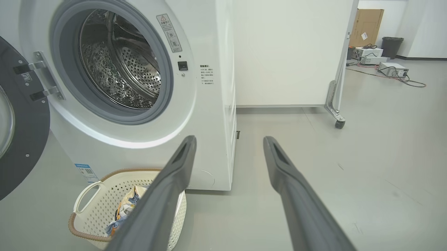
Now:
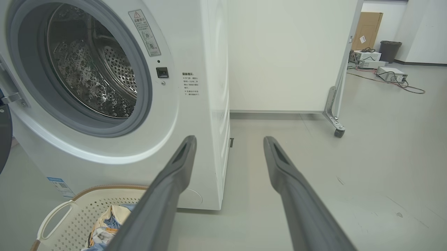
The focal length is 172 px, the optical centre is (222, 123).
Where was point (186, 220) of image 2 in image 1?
[200, 200]
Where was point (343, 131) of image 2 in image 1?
[343, 122]
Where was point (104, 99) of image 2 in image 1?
[123, 95]
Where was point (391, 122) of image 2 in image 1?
[391, 114]
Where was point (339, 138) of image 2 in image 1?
[340, 129]
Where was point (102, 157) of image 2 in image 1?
[126, 143]
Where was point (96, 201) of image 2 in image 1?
[120, 183]
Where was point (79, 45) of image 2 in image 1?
[100, 46]
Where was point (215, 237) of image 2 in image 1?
[226, 214]
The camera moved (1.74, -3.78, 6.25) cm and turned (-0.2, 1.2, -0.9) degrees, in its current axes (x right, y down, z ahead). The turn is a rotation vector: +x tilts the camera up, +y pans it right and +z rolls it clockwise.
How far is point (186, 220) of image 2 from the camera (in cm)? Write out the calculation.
Match in image 1: (200, 200)
Lens distortion: small
Without the rotation = (200, 200) rotated by (0.2, -1.2, 0.9) degrees = (195, 199)
Disparity in y = 199 - 220 = -21 px
Pixels from centre = 199 - 123 = 76 px
Depth = (focal length * move down - pixels from centre * move ahead) / disparity = (172 * (-3.78) - 76 * 6.25) / (-21) = (-650.16 - 475) / (-21) = -1125.16 / (-21) = 53.6 cm
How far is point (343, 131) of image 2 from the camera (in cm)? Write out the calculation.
Match in image 1: (343, 122)
Lens distortion: small
Without the rotation = (343, 122) rotated by (0.2, -1.2, 0.9) degrees = (338, 123)
Disparity in y = 123 - 131 = -8 px, too small to triangulate
Depth by eye: about 86.3 cm
